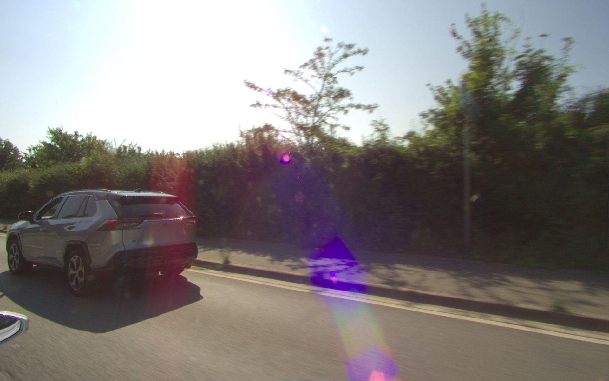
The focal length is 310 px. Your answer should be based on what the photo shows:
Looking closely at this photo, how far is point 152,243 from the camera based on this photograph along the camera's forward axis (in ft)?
14.3

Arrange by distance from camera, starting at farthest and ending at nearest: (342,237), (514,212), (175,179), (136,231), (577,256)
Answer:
(175,179) → (342,237) → (514,212) → (577,256) → (136,231)

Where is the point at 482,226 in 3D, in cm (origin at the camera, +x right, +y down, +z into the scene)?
(410, 68, 719)

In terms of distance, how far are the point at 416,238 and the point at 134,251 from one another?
19.3 feet

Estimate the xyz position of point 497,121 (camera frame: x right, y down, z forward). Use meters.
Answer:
(4.23, -1.57, 6.82)

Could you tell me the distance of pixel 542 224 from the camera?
21.2ft

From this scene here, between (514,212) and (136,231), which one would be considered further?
(514,212)

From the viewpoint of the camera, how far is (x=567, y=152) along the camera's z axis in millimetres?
5979

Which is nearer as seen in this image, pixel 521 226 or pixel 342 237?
pixel 521 226

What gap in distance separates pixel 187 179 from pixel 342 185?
6.40 m

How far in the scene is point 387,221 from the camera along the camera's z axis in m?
7.62

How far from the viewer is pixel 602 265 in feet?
17.6

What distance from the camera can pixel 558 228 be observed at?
20.3 ft

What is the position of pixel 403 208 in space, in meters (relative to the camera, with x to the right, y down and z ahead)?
(2.44, 0.28, 7.69)

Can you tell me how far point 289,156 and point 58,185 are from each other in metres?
14.9

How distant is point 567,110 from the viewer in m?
6.10

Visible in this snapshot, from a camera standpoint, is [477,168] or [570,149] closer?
[570,149]

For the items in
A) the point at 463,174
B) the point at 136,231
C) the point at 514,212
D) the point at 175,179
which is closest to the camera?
the point at 136,231

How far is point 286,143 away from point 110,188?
9695mm

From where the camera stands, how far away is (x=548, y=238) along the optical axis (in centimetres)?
612

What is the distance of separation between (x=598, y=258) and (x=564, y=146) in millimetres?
2079

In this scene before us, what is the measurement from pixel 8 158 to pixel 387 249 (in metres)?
44.4

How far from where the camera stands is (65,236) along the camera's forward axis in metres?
5.11
